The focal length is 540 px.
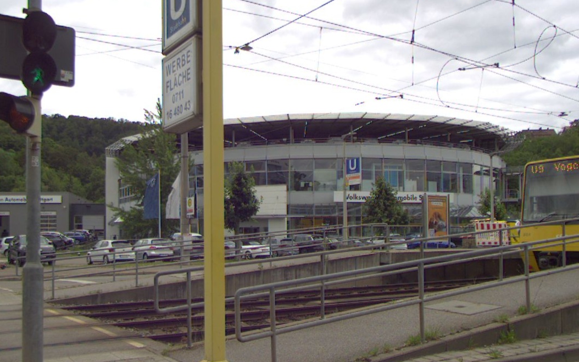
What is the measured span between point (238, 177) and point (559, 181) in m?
19.8

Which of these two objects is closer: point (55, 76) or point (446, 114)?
point (55, 76)

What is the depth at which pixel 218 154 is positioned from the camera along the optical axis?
488 cm

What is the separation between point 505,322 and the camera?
23.5 feet

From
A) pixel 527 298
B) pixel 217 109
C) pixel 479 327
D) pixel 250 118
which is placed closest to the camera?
pixel 217 109

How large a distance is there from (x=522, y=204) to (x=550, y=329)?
9.73 meters

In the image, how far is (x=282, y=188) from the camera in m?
52.3

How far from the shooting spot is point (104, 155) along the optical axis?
248 feet

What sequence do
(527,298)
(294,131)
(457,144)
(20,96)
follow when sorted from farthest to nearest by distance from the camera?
(294,131) > (457,144) > (527,298) > (20,96)

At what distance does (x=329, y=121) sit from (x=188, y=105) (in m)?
53.7

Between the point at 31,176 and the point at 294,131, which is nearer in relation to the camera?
the point at 31,176

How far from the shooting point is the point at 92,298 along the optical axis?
12291 millimetres

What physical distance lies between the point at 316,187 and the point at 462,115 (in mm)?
17088

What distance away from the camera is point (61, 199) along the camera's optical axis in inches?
2840

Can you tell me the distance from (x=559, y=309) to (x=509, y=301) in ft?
2.00

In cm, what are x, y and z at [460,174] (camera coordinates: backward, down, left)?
(-7274, -61, -2137)

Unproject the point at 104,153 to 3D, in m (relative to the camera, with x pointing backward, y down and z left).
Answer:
(-75.72, -3.90, 26.76)

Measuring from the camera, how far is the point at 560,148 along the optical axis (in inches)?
633

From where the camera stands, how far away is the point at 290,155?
186 ft

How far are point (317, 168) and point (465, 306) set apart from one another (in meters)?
46.9

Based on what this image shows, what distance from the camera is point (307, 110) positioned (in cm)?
5370

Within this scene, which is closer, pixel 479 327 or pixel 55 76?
pixel 55 76

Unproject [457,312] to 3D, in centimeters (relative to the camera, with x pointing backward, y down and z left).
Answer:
(-758, 172, -223)
